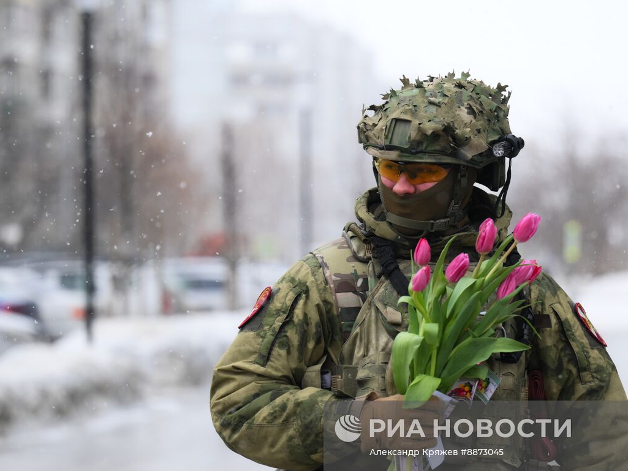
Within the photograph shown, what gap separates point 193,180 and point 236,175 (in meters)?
6.27

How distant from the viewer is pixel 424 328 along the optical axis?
259cm

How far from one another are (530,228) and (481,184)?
39 cm

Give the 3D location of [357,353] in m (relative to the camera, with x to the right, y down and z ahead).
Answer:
(0.10, 0.27, 2.78)

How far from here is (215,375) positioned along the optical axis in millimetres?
2832

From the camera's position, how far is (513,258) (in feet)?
9.58

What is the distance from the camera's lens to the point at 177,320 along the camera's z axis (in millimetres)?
18377

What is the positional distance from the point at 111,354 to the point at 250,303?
14.1 meters

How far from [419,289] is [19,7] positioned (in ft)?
161

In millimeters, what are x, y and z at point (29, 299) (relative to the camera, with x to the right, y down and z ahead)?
(-4539, 1016, 19150)

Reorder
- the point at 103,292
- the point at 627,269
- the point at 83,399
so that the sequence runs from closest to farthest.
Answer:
the point at 83,399 → the point at 103,292 → the point at 627,269

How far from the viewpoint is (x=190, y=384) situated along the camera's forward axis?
1438 centimetres

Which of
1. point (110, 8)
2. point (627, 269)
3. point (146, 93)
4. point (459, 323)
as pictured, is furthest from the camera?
point (627, 269)

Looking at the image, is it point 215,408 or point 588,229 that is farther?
point 588,229

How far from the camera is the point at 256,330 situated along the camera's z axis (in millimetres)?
2815

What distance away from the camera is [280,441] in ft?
8.91

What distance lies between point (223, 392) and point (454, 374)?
1.78 ft

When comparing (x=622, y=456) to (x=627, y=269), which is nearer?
(x=622, y=456)

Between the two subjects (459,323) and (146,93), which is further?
(146,93)

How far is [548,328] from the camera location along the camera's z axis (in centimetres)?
283

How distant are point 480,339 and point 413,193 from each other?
401 mm

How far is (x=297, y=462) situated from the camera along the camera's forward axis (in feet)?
8.99

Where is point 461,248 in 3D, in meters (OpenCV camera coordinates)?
(0.36, 0.03, 2.90)
